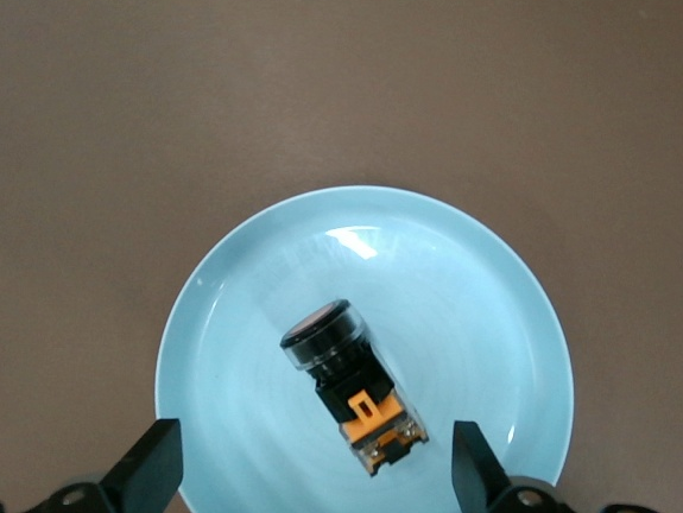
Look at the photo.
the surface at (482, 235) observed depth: 20 cm.
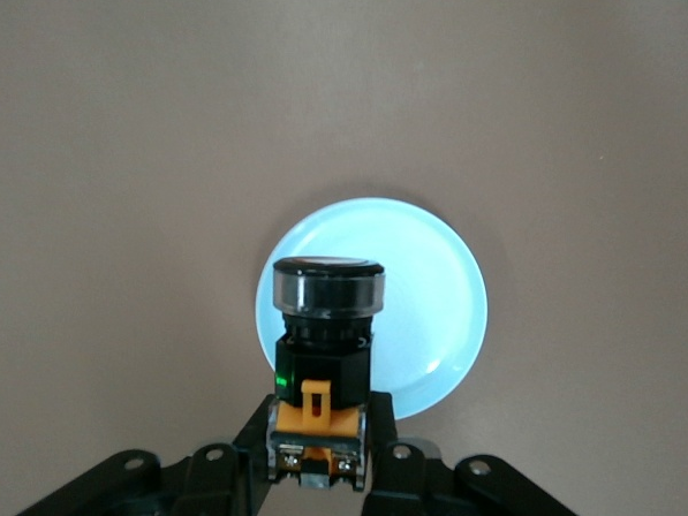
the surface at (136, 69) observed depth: 35 cm.
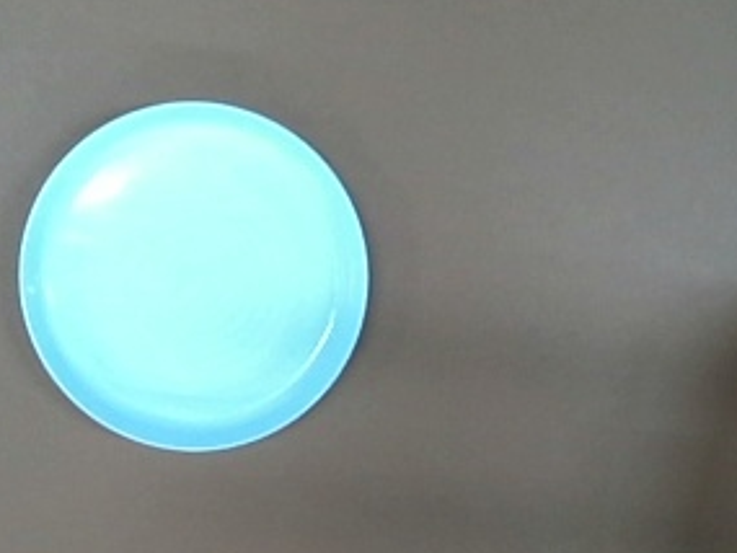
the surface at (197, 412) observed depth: 55 cm.
